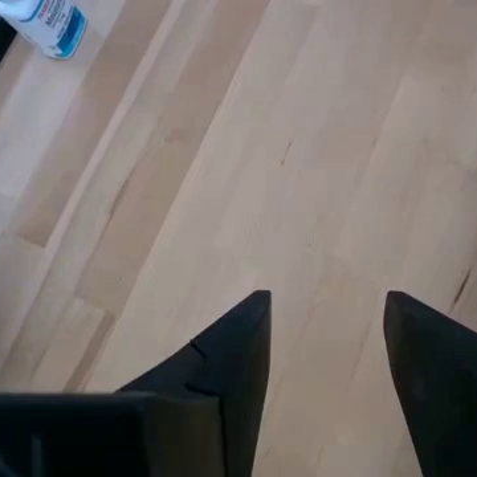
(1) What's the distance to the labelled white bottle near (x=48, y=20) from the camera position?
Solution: 380 mm
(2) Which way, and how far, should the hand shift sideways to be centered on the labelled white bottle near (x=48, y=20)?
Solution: left by 227 mm
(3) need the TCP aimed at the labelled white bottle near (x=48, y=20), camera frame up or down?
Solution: up
